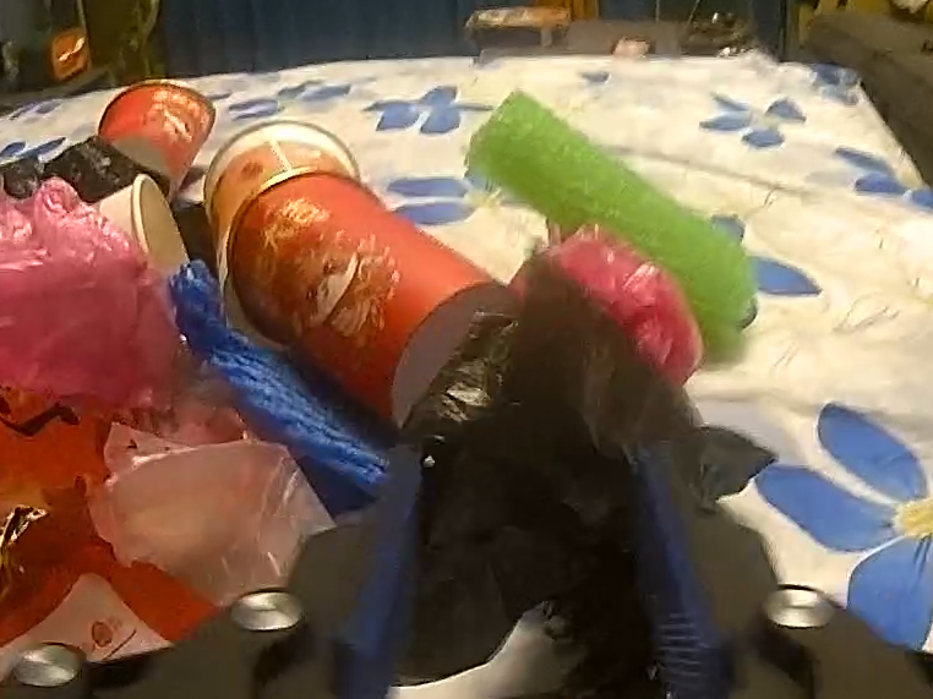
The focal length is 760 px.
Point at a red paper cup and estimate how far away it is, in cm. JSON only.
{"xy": [338, 277], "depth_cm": 21.7}
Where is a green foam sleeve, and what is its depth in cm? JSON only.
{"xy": [522, 149], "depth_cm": 26.0}
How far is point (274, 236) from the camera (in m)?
0.23
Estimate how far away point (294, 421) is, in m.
0.21
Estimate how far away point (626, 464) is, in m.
0.11
